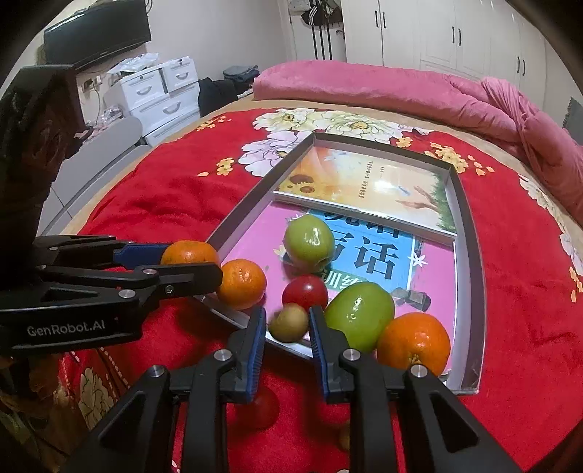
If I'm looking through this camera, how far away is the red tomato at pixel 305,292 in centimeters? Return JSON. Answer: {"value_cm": 14.3}
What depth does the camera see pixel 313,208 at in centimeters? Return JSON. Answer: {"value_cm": 23.2}
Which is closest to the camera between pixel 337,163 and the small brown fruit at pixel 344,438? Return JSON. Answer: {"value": "small brown fruit at pixel 344,438"}
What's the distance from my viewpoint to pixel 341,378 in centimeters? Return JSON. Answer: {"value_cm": 6.9}
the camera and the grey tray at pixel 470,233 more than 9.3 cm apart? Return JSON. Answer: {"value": true}
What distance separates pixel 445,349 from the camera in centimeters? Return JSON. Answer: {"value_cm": 8.2}
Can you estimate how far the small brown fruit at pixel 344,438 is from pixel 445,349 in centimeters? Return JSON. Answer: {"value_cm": 8.5}
